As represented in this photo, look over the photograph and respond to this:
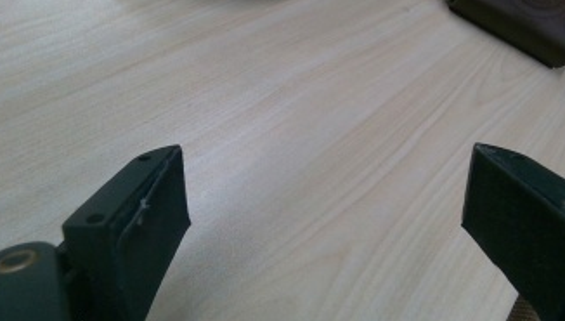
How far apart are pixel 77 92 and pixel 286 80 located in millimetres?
95

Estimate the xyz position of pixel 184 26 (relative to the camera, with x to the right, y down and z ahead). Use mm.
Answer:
(-49, -68, 188)

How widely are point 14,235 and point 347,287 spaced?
120 millimetres

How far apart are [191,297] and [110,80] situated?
0.318 ft

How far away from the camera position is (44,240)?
12.8 cm

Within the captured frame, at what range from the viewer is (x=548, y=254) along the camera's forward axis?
0.069 meters

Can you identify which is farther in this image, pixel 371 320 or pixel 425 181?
pixel 425 181

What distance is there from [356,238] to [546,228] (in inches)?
3.88

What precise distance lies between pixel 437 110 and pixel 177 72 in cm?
14.6

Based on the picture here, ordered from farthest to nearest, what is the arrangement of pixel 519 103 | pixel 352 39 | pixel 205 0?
1. pixel 519 103
2. pixel 352 39
3. pixel 205 0

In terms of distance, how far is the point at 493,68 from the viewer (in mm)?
255

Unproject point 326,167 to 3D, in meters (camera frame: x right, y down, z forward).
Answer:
(0.021, 0.003, 0.175)

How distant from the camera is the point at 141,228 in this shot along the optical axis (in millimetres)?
75

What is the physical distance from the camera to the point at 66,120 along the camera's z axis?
148mm

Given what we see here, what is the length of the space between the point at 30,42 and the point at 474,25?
11.05 inches

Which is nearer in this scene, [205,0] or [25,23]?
[25,23]

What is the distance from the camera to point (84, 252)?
66 mm

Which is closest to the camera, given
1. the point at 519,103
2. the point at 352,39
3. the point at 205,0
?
the point at 205,0

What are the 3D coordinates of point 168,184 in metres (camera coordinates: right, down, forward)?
(-0.026, 0.006, 0.089)

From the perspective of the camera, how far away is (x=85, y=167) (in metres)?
0.143

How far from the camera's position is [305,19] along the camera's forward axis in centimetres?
21.9

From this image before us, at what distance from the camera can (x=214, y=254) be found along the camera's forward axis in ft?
0.468

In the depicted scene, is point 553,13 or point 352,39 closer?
point 352,39
